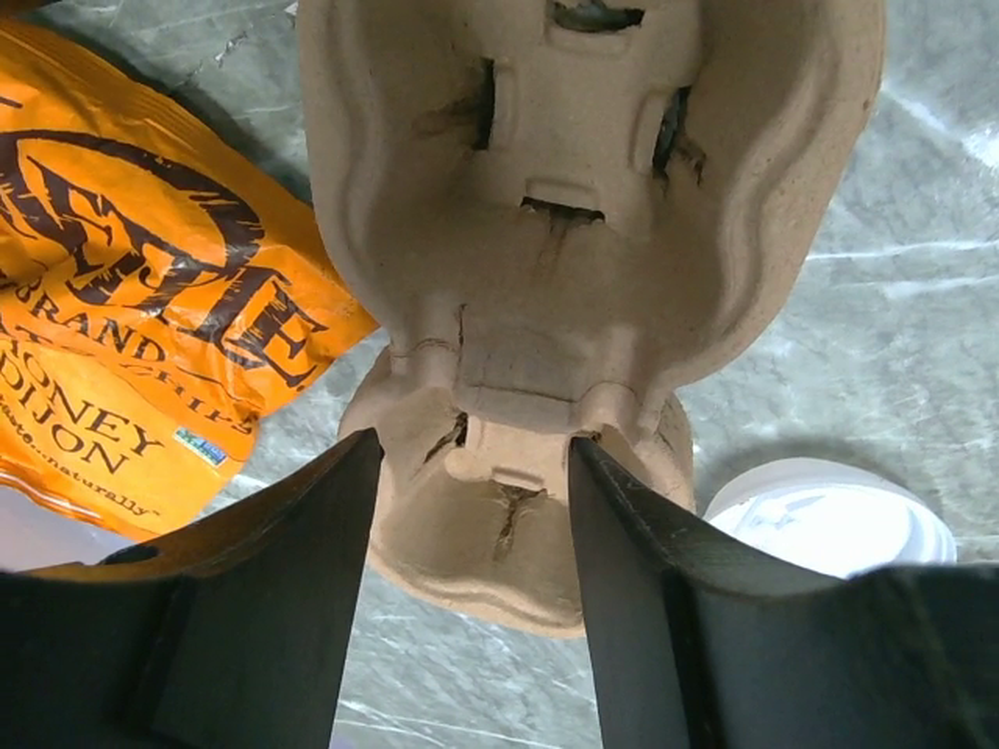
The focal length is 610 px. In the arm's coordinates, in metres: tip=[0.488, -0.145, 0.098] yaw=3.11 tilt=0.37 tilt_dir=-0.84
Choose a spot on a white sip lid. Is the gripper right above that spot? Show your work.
White sip lid: at (831, 518)
Where the gripper would land: (491, 410)
Gap right in the image ~ 0.117 m
Gap up in the image ~ -0.077 m
Image right, in the arm's axes = (cos(yaw), sin(yaw)) = (cos(3.11), sin(3.11)) = (-1.000, 0.032)
Image up, in the arm's axes = (-sin(yaw), cos(yaw)) = (-0.032, -1.000)
Move = gap right * image right + gap up * image up = 0.117 * (-1.000, 0.032) + (-0.077) * (-0.032, -1.000) = (-0.115, 0.081) m
New position = tip + move = (0.488, -0.145) + (-0.115, 0.081) = (0.373, -0.064) m
Length of the move = sqrt((-0.115)**2 + 0.081**2) = 0.141 m
Lined up (within 0.02 m)? 0.141 >= 0.02, so no
